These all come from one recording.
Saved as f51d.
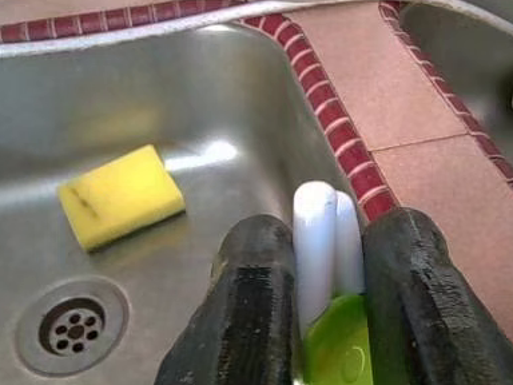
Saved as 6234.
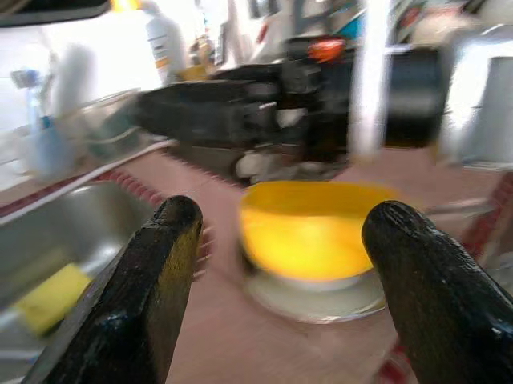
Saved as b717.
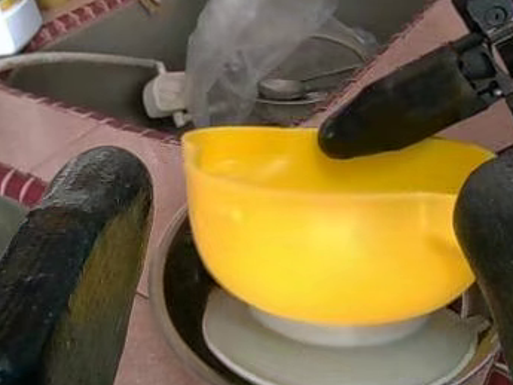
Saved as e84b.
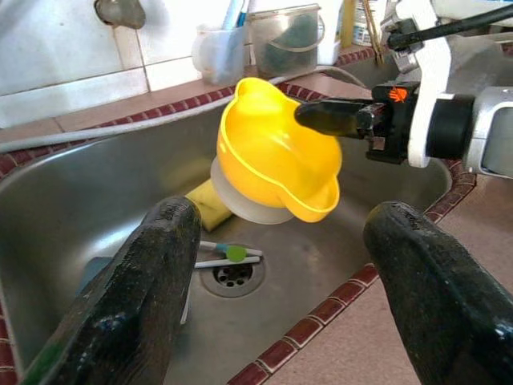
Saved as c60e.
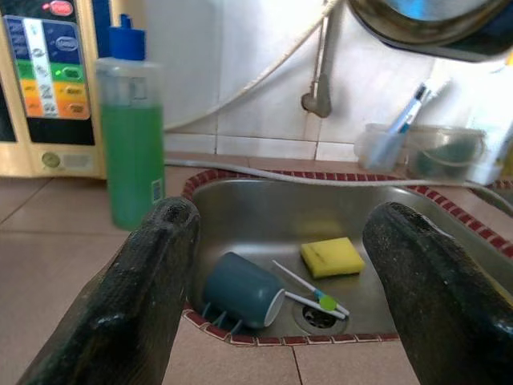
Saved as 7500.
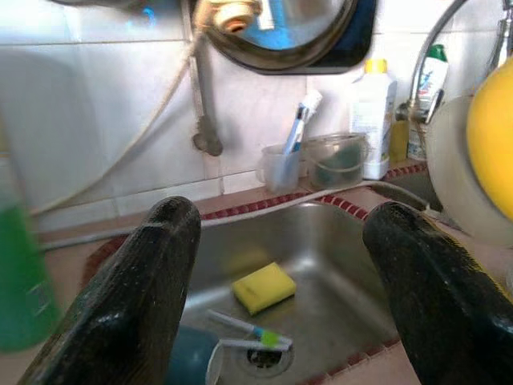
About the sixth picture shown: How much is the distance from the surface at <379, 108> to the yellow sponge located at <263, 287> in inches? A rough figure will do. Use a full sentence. Taking depth into account, the surface at <379, 108> and the yellow sponge located at <263, 287> are 15 inches apart.
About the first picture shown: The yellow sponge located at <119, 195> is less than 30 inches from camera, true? Yes
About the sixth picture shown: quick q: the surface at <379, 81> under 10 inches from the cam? No
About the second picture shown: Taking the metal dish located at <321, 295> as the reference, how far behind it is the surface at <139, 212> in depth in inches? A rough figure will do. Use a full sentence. Measured from the camera, the surface at <139, 212> sits behind the metal dish located at <321, 295> by 10 inches.
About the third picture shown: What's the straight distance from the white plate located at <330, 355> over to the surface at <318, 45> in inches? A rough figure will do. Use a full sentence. The Euclidean distance from the white plate located at <330, 355> to the surface at <318, 45> measures 21 inches.
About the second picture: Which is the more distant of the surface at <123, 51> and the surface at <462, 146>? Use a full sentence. Ranking the surface at <123, 51> and the surface at <462, 146> by depth, the farther comes out as the surface at <123, 51>.
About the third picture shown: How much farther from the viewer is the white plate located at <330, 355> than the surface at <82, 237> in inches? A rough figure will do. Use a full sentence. Subtracting the depth of the surface at <82, 237> from that of the white plate located at <330, 355> gives 6 inches.
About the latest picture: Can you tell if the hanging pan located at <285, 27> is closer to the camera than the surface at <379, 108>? Yes
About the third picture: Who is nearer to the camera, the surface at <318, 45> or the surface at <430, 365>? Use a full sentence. Of the surface at <318, 45> and the surface at <430, 365>, the lower depth value goes to the surface at <430, 365>.
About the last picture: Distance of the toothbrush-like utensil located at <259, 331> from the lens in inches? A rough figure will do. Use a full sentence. Judging by eye, the toothbrush-like utensil located at <259, 331> is 20 inches from the camera.
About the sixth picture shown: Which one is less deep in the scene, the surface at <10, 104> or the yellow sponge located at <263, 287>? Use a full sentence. Weighing the surface at <10, 104> against the yellow sponge located at <263, 287> for camera distance, the nearer is the surface at <10, 104>.
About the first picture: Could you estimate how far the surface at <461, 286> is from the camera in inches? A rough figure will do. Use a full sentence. The surface at <461, 286> sits 3 inches from the camera.
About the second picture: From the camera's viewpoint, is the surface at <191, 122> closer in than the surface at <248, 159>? Yes
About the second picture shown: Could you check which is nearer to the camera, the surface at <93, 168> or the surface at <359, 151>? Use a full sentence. The nearer to the camera, of the surface at <93, 168> and the surface at <359, 151>, is the surface at <359, 151>.
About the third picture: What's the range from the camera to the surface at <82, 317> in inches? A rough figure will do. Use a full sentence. The camera sees the surface at <82, 317> at a depth of 3 inches.
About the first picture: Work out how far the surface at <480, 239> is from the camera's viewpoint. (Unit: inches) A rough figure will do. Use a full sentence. The camera sees the surface at <480, 239> at a depth of 10 inches.
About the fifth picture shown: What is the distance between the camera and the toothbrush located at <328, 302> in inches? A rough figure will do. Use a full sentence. The camera is separated from the toothbrush located at <328, 302> by 20 inches.
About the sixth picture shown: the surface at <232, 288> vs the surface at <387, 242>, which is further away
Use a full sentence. Of the surface at <232, 288> and the surface at <387, 242>, the more remote from the camera is the surface at <232, 288>.
